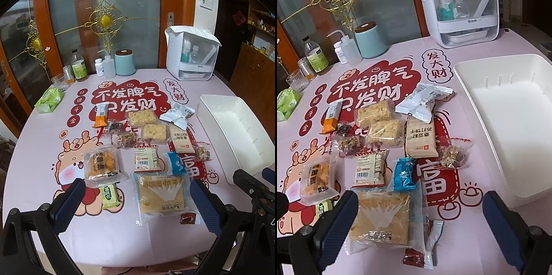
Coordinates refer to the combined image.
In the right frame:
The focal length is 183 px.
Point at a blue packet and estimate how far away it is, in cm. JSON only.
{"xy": [405, 175], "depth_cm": 31.4}
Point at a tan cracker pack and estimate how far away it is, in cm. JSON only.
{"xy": [421, 139], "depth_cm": 36.1}
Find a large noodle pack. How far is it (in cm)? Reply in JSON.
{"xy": [382, 218], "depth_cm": 27.8}
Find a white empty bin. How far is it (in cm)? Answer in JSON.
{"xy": [530, 125], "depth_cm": 35.1}
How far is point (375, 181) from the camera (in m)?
0.335
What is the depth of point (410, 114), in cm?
39.5
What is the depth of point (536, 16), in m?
2.053
